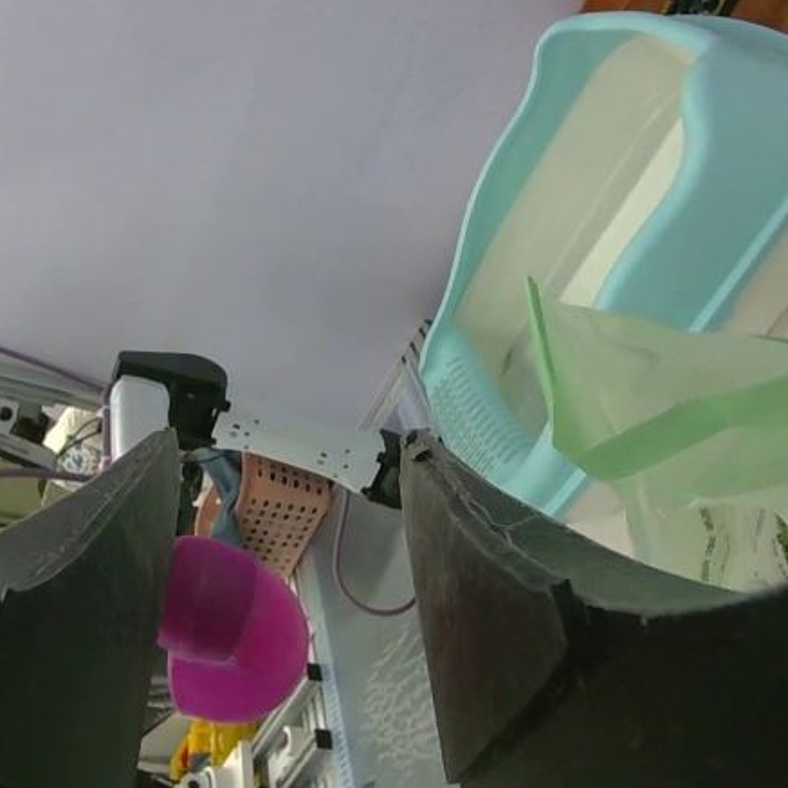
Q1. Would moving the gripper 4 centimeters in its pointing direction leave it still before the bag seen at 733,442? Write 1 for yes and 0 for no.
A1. 1

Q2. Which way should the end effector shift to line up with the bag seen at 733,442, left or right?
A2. right

